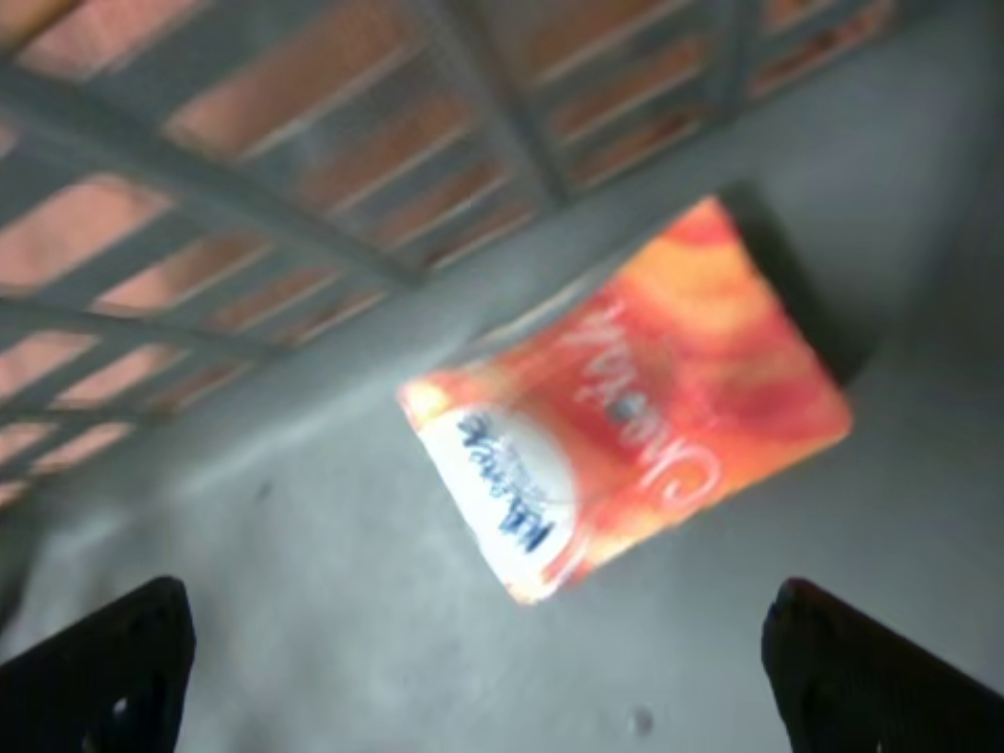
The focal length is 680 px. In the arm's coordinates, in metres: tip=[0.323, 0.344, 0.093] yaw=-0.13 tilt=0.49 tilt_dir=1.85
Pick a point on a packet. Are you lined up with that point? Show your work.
Packet: pixel (599, 429)
Where the gripper would land: (513, 544)
Error right in the picture ≈ 0.017 m
Error up in the picture ≈ 0.023 m
Picture right, in the arm's axes = (cos(yaw), sin(yaw)) = (cos(-0.13), sin(-0.13)) = (0.992, -0.130)
Picture up, in the arm's axes = (-sin(yaw), cos(yaw)) = (0.130, 0.992)
Move = error right × picture right + error up × picture up = 0.017 × (0.992, -0.130) + 0.023 × (0.130, 0.992) = (0.020, 0.021) m
Goal = tip + move = (0.323, 0.344) + (0.020, 0.021) = (0.343, 0.365) m
Distance to move = √(0.020² + 0.021²) = 0.029 m
Lined up (within 0.02 m)? 0.029 ≥ 0.02, so no
